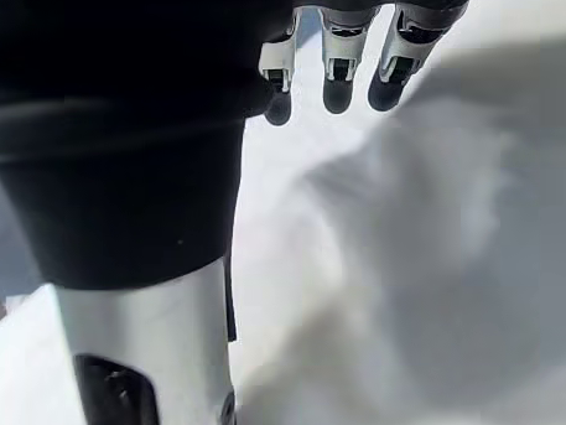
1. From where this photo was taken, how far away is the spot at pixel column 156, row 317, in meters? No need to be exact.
0.07 m
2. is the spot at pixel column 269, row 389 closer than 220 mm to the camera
yes
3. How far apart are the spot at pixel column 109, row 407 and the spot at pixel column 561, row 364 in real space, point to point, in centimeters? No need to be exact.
8 cm
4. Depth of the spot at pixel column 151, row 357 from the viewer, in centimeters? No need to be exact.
7 cm
